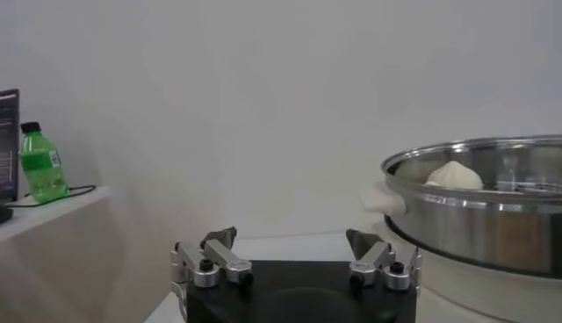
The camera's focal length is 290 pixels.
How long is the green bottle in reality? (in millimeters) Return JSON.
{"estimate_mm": 166}
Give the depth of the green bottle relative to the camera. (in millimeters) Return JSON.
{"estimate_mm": 592}
